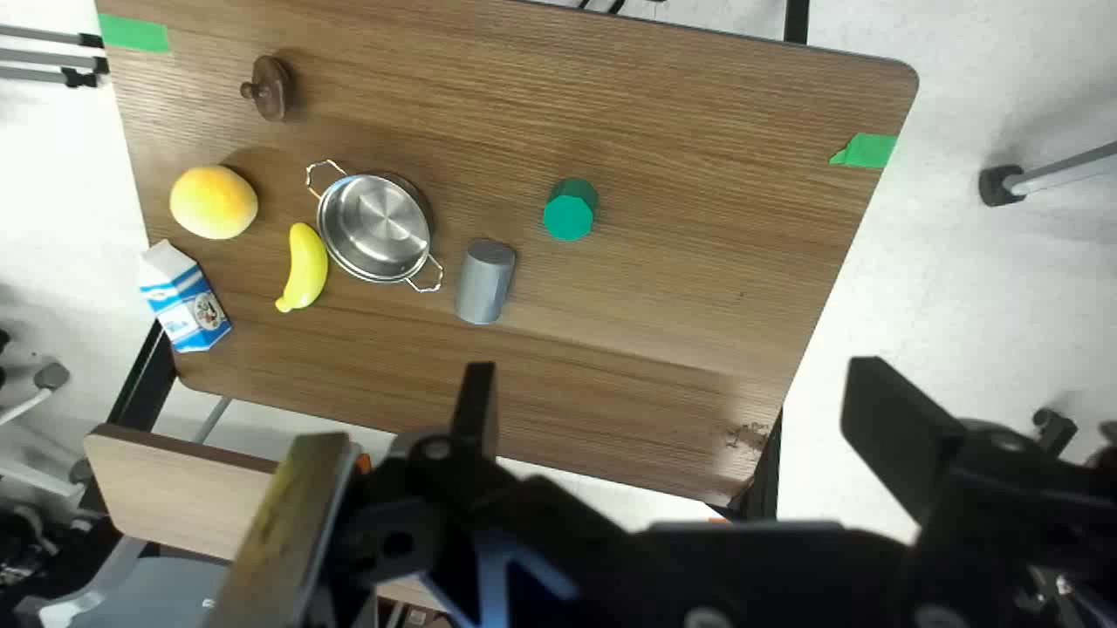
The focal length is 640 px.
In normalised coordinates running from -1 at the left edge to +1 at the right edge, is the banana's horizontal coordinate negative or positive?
negative
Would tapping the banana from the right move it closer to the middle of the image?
no
